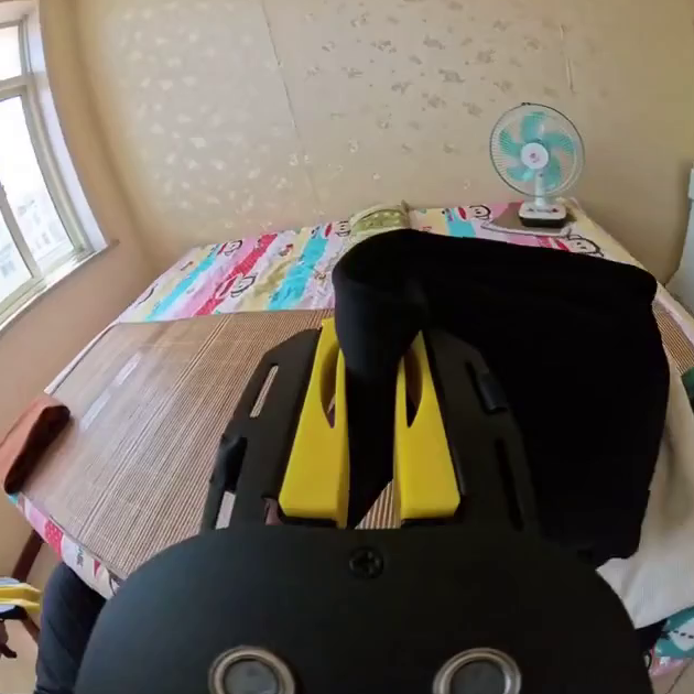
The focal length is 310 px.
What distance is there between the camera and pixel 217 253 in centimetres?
164.6

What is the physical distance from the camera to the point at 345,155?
4.350ft

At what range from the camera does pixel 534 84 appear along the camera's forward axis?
881 mm

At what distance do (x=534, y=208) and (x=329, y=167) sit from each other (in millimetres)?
987

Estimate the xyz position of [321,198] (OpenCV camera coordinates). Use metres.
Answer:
(-0.142, -0.763, 1.487)

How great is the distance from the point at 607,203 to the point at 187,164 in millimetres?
2325

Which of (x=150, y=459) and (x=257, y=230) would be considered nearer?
(x=150, y=459)

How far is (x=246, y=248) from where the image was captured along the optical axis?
1586mm

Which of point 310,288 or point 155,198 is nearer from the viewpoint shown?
point 310,288

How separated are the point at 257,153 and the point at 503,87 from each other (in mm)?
1257

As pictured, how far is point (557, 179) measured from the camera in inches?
36.22

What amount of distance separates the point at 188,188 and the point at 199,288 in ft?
2.483

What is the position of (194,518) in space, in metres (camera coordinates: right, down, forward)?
(-0.306, 0.343, 0.529)

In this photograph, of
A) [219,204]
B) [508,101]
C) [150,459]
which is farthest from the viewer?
[219,204]

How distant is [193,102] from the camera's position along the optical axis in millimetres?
1251

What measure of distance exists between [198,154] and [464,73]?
4.778ft

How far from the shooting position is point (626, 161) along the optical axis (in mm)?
945

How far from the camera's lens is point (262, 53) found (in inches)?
41.02

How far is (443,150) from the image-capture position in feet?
3.961

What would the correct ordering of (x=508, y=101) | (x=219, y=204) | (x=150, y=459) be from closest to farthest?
(x=150, y=459), (x=508, y=101), (x=219, y=204)

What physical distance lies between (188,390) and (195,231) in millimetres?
1352

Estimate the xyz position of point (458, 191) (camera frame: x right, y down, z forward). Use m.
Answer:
(0.537, -0.749, 1.312)
